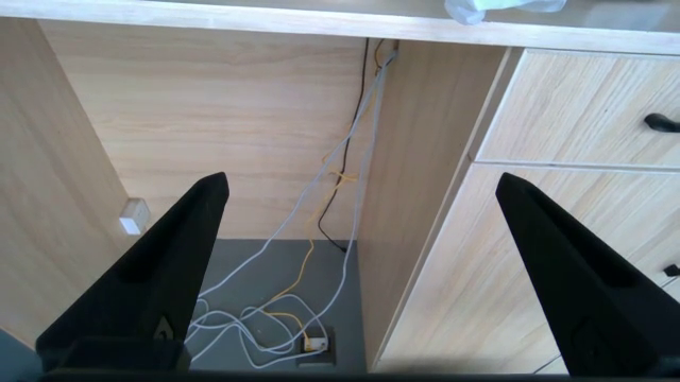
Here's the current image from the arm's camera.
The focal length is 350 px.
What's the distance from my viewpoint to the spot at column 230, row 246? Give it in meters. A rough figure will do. 1.31
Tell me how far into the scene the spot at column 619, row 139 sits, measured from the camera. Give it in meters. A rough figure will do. 0.35
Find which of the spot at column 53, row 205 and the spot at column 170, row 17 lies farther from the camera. spot at column 53, row 205
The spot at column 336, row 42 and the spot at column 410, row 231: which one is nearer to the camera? spot at column 410, row 231
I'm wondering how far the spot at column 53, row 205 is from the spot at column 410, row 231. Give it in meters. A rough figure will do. 0.84
